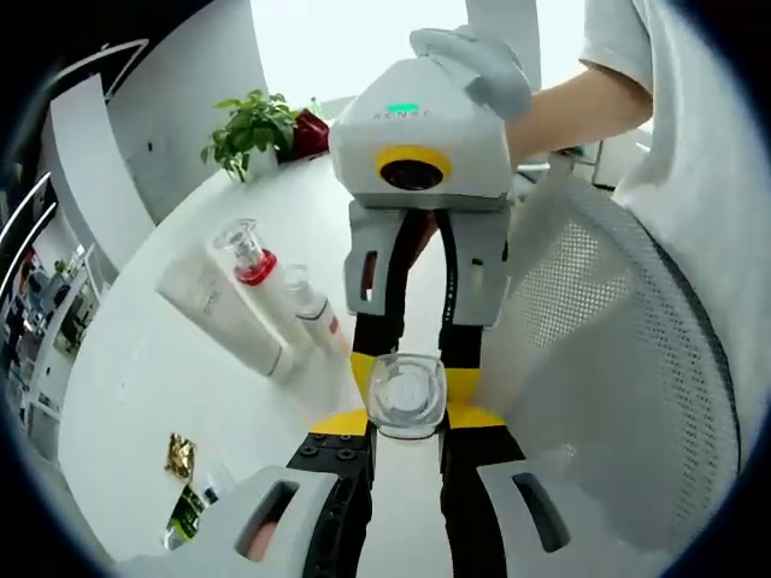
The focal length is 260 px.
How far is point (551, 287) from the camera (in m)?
0.19
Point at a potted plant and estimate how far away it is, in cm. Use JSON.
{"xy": [260, 125], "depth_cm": 63.2}
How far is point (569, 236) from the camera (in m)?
0.17
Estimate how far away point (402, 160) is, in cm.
7.7
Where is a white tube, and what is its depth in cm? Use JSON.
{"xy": [194, 283], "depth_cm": 15.1}
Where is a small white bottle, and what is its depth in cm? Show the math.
Location: (315, 312)
Edge pixels: (301, 321), (328, 302)
Span in the image = √((328 - 301)² + (321 - 302)²) = 33 px
Physical span ≈ 3.0 cm
Depth = focal length · physical span / span in the image = 260 · 3.0 / 33 = 23.6 cm
